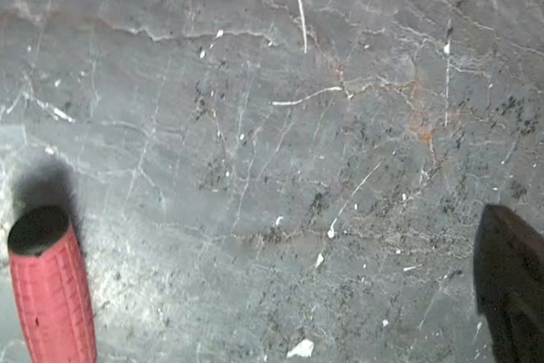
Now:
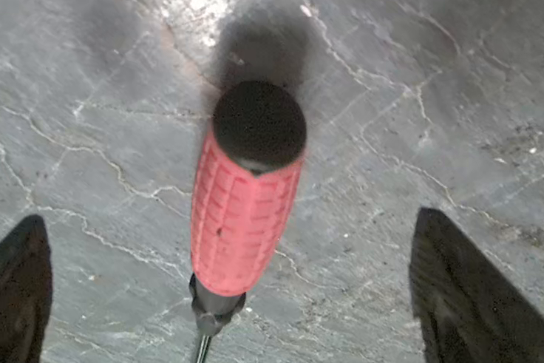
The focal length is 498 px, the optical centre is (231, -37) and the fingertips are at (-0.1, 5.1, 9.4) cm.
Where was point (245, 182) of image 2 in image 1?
[35, 266]
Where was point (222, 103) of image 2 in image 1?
[12, 231]
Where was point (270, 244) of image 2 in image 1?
[79, 317]
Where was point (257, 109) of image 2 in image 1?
[32, 219]
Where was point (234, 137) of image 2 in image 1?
[19, 240]
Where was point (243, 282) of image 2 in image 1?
out of view
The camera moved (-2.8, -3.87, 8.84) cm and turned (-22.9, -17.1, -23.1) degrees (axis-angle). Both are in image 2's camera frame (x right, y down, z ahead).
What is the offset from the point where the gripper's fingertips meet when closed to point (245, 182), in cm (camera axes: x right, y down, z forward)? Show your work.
In image 1: (35, 266)
Lens distortion: small
Corrected for the turn = (35, 266) rotated by (22.9, 17.1, 23.1) degrees = (156, -25)
Parallax in y = -25 − 182 = -207 px
Pixels from centre = -25 − (-37) = 12 px
Depth = (focal length × move down − pixels from centre × move ahead) ÷ parallax = (498 × (-3.87) − 12 × 8.84) ÷ (-207) = (-1927.26 − 106.08) ÷ (-207) = -2033.34 ÷ (-207) = 9.8 cm
Right of the camera ≈ 0.3 cm
Down from the camera ≈ 4.1 cm
Offset = (right, down, depth) − fingertips = (0.3, 4.1, 9.8) − (-0.1, 5.1, 9.4) = (0.4, -1.0, 0.4) cm
Is that point where the fingertips would close? maybe
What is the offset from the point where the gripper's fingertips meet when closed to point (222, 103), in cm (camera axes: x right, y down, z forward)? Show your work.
In image 1: (12, 231)
Lens distortion: small, but non-square pixels can throw off triangulation
Depth by eye ≈ 9.8 cm
Right of the camera ≈ -0.2 cm
Down from the camera ≈ 2.6 cm
Offset = (right, down, depth) − fingertips = (-0.2, 2.6, 9.8) − (-0.1, 5.1, 9.4) = (-0.1, -2.5, 0.4) cm
Is that point where the fingertips would close? no
